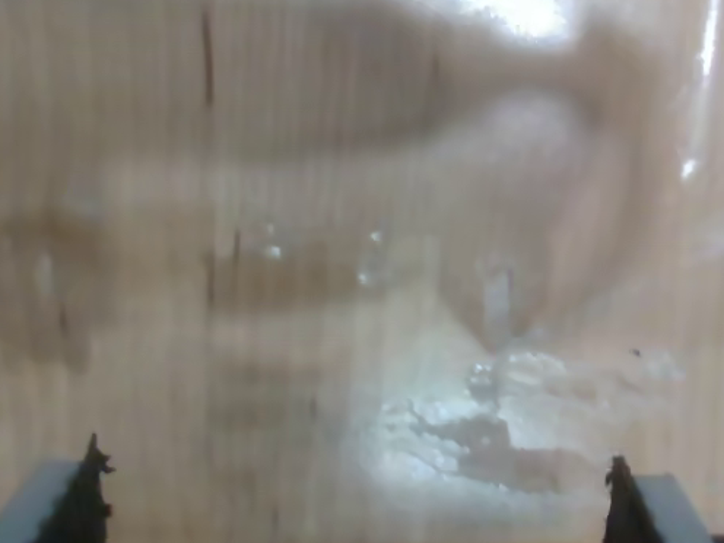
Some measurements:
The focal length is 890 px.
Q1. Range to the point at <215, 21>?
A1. roughly 170 mm

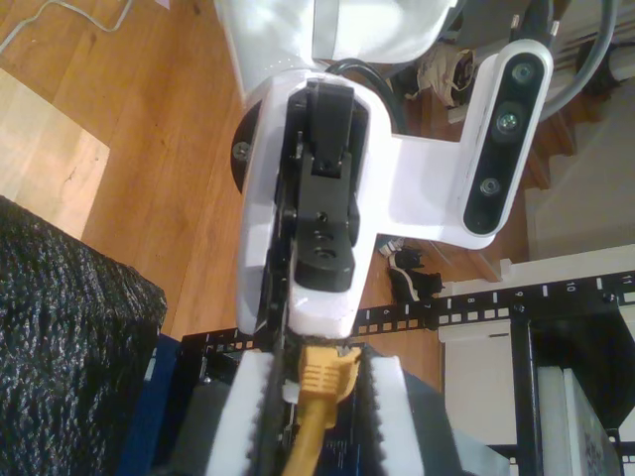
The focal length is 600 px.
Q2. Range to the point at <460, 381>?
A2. roughly 4604 mm

